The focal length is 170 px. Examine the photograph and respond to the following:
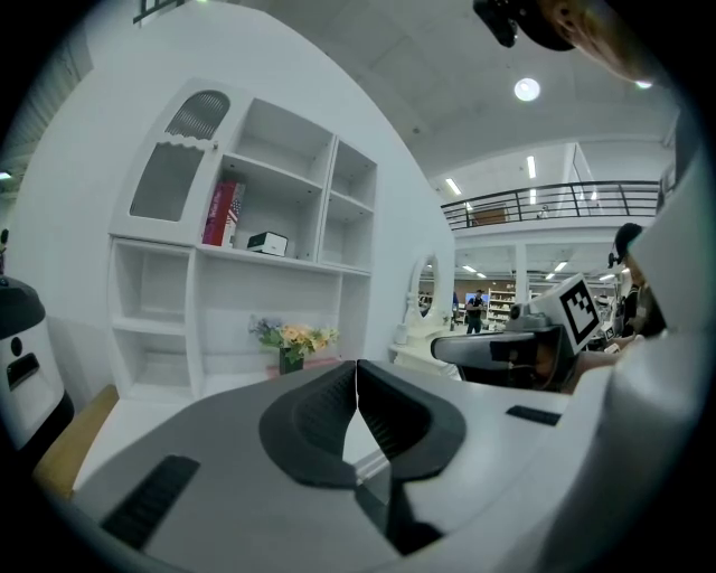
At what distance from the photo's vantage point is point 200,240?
1.372ft

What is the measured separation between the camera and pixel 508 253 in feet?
12.288

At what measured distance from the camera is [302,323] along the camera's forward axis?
2.804ft

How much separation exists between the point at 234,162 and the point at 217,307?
22.62 inches

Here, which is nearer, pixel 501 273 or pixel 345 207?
pixel 345 207

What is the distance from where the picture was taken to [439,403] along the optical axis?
0.056 meters

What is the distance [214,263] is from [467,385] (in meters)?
0.849

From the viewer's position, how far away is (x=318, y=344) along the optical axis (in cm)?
57.9

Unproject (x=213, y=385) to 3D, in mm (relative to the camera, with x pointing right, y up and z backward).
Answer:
(-559, -405, -477)

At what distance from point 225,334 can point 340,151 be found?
3.396ft

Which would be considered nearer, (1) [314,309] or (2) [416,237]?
(1) [314,309]

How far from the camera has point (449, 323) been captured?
1.832 meters

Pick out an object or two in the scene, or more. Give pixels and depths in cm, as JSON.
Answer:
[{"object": "small box", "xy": [266, 243], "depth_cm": 51.6}]

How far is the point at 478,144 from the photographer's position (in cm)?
313.6

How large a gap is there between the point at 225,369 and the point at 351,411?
816 millimetres

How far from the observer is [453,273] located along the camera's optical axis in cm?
222.8

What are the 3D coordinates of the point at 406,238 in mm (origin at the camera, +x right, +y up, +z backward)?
(436, 376, -1420)

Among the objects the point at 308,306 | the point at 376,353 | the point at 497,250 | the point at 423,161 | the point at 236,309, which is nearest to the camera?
the point at 236,309
